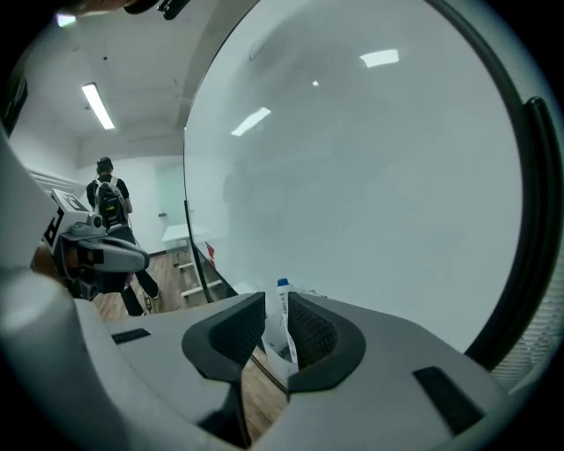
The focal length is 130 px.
Ranking the spot at pixel [244, 141] and the spot at pixel [330, 288] by depth, the farther comes out as the spot at pixel [244, 141].
Ranking the spot at pixel [391, 269] and the spot at pixel [281, 178] by depth, the farther comes out as the spot at pixel [281, 178].
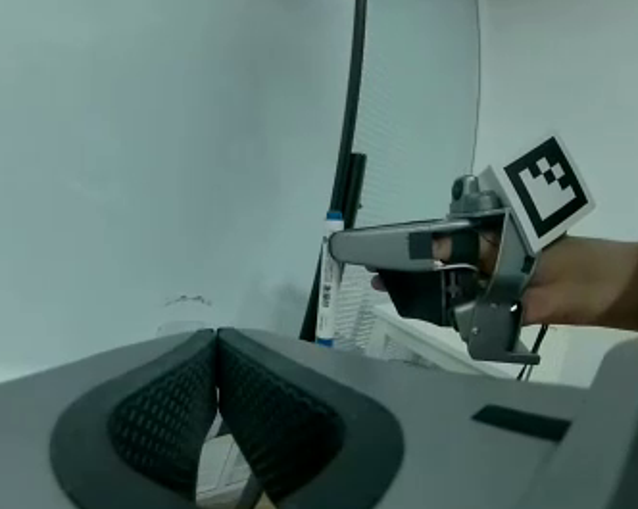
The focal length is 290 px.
Ranking the spot at pixel [360, 164] and the marker at pixel [335, 275] by depth, the farther comes out as the spot at pixel [360, 164].
Ranking the spot at pixel [58, 279] and the spot at pixel [72, 75] by depth, the farther comes out as the spot at pixel [58, 279].
